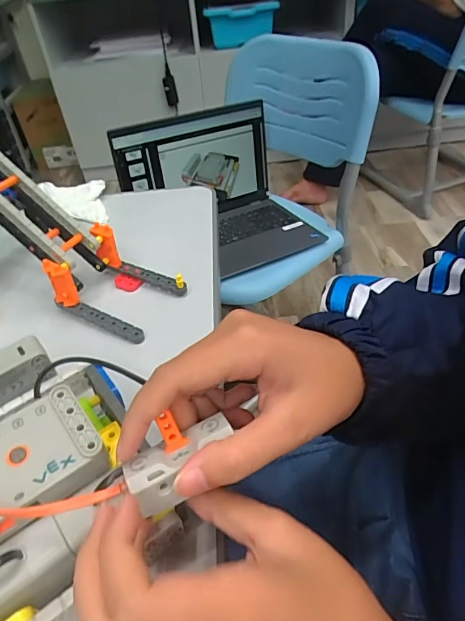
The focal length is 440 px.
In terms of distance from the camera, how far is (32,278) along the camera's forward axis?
44.8cm

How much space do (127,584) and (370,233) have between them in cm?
151.6

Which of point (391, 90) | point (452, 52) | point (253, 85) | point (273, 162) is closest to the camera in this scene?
point (253, 85)

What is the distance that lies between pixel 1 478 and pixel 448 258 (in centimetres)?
34.8

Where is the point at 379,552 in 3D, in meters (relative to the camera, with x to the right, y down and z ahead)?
(0.125, 0.206, 0.375)

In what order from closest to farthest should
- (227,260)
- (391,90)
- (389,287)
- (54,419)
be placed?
(54,419) → (389,287) → (227,260) → (391,90)

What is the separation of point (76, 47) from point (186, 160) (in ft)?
4.17

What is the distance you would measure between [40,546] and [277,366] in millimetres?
144

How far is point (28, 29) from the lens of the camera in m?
2.10

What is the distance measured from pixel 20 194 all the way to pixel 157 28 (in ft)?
5.61

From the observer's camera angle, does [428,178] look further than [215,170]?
Yes

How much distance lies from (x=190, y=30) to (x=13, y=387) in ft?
6.60

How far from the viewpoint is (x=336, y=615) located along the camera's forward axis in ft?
0.58

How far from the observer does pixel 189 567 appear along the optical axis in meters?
0.24

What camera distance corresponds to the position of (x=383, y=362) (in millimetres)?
238

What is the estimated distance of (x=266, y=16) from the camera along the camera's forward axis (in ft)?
5.52

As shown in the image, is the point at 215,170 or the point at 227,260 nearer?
the point at 227,260

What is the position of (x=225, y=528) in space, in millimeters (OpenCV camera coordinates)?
(-3, 104, 211)

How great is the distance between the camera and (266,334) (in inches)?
8.27

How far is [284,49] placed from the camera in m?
0.91

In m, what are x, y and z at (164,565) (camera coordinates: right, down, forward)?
(-0.038, 0.140, 0.242)

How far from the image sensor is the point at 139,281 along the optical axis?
0.42 m

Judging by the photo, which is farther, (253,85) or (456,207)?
(456,207)
